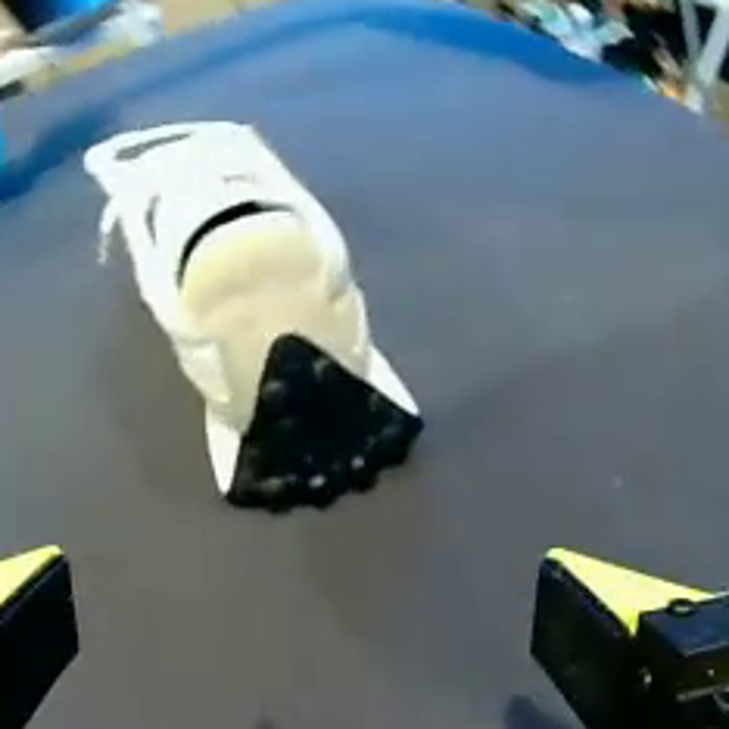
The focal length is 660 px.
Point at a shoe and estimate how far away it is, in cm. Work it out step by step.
Location: (244, 288)
Edge pixels: (169, 344), (349, 258)
Apparent size = √((349 - 169)² + (344 - 258)²) = 199 px
True size ≈ 7.4 cm
Depth = focal length × true size / apparent size = 660 × 7.4 / 199 = 24.5 cm
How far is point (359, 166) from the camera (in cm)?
50.1
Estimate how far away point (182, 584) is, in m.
0.255
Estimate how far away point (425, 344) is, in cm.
33.5
